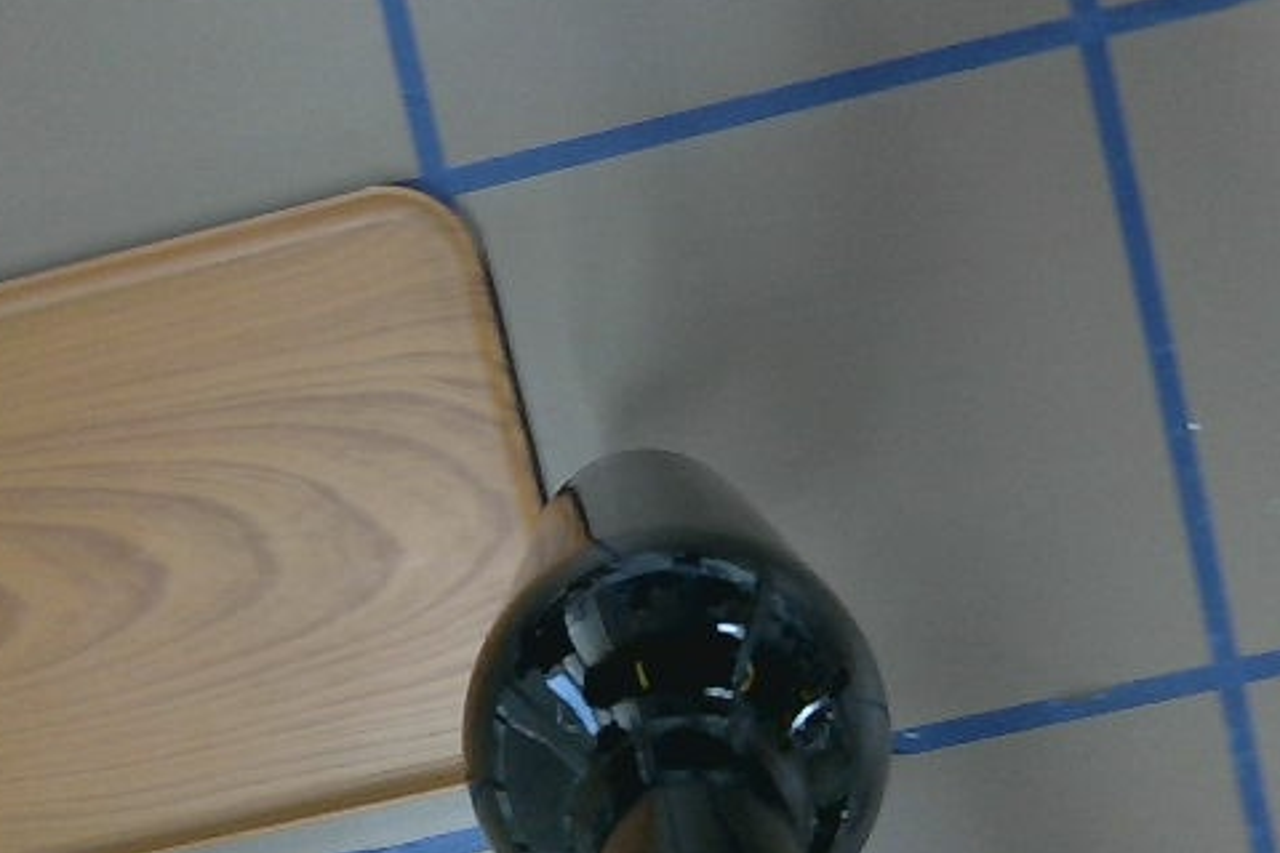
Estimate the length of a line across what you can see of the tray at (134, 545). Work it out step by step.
True span ≈ 22.2 cm
Opposite edges: (72, 267), (215, 836)
Apparent span = √((215 − 72)² + (836 − 267)²) = 587 px
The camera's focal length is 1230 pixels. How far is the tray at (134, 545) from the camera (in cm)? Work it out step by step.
Distance = focal length × true span ÷ apparent span = 1230 × 22.2 ÷ 587 = 46.5 cm
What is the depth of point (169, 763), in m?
0.475
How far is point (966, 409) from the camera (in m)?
0.454
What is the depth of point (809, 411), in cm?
45.6
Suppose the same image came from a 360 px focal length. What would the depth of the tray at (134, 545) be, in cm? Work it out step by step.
Distance = focal length × true span ÷ apparent span = 360 × 22.2 ÷ 587 = 13.6 cm
